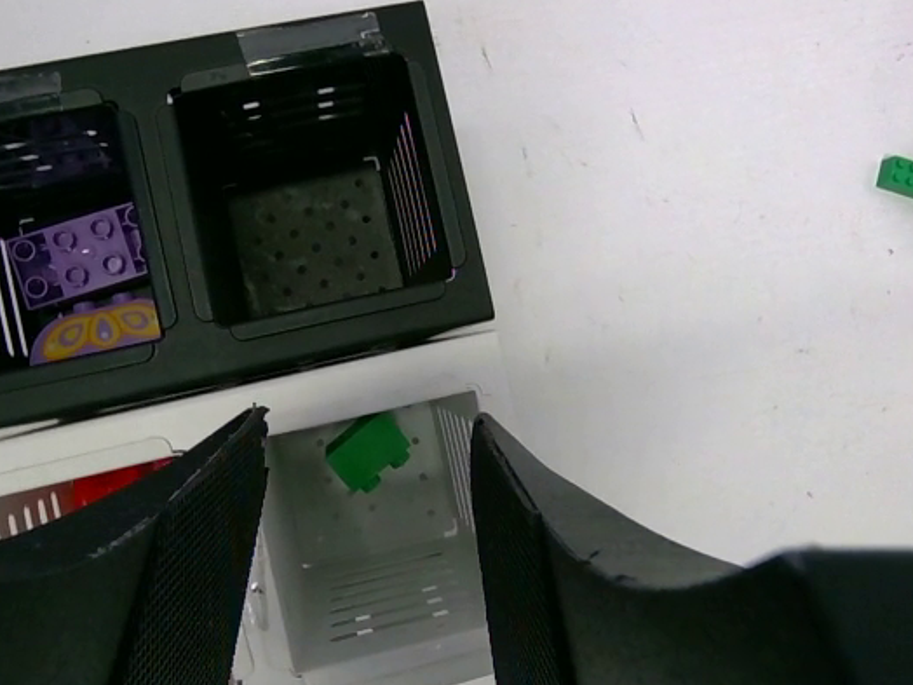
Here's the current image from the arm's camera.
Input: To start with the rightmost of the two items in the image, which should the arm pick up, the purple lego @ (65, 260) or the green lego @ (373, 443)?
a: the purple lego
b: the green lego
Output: b: the green lego
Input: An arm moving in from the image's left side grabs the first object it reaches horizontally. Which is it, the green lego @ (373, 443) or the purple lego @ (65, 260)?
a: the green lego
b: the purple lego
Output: b: the purple lego
